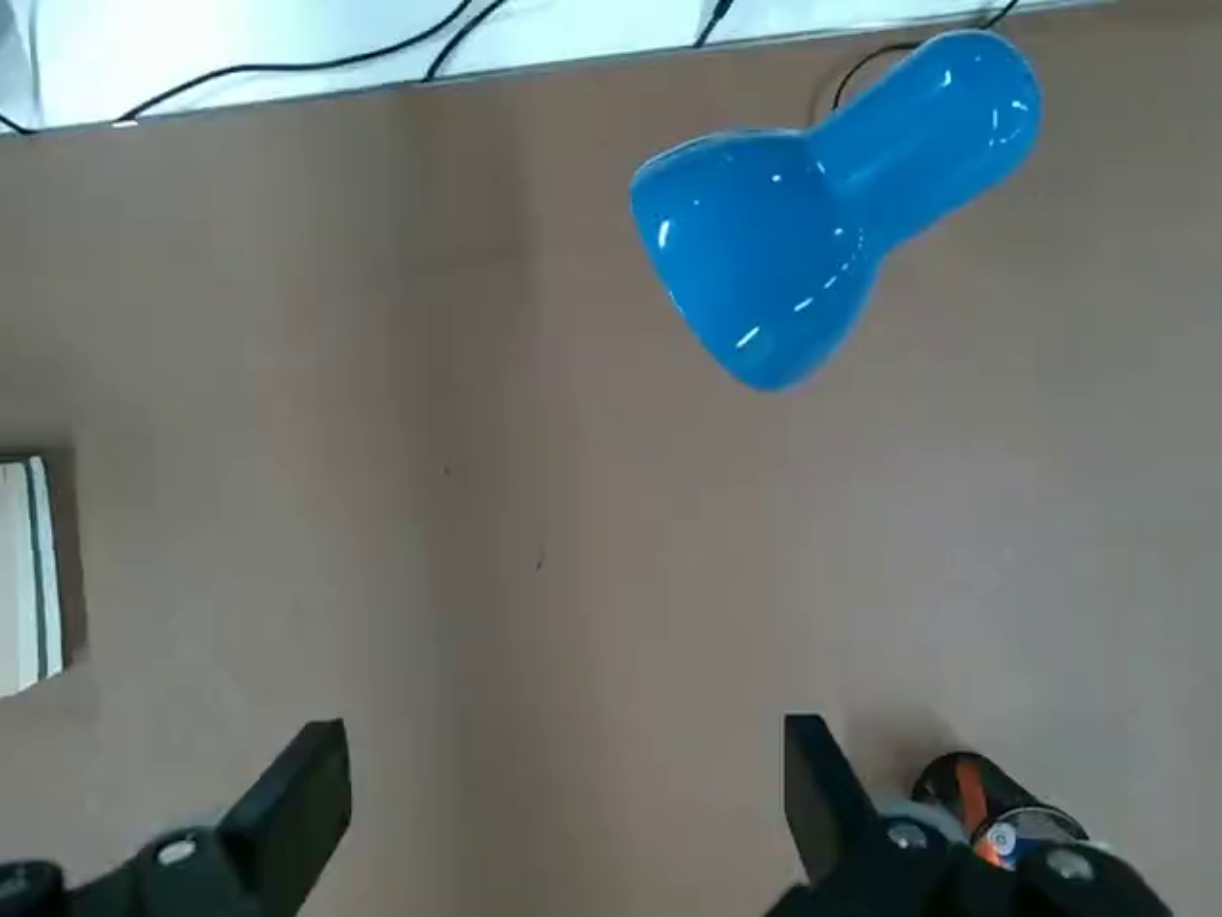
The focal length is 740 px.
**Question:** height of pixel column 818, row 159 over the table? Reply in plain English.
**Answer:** Its height is 0.32 m.

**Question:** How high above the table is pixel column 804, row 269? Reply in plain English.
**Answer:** It's 0.30 m up.

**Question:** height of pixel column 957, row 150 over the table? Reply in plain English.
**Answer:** Its height is 0.33 m.

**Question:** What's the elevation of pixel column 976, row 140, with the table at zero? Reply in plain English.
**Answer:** It's 0.33 m up.

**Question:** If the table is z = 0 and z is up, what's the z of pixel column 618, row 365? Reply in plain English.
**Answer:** It's 0.00 m up.

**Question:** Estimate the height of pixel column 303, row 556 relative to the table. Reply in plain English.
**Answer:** It's 0.00 m up.

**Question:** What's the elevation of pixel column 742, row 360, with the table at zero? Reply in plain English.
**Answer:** Its height is 0.30 m.

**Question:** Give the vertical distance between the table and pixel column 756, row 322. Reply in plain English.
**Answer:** Its height is 0.30 m.

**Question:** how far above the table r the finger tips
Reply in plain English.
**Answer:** I'd estimate 0.42 m.

